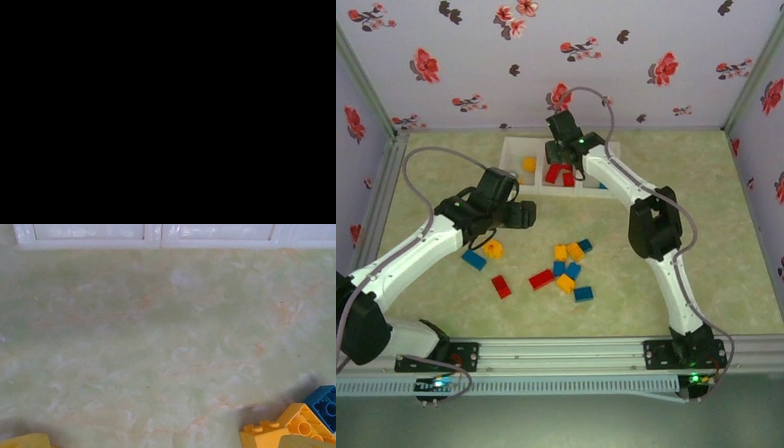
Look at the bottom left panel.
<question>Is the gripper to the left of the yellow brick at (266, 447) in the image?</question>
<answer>yes</answer>
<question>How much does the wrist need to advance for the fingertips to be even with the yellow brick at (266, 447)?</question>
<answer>Around 3.8 in to go.</answer>
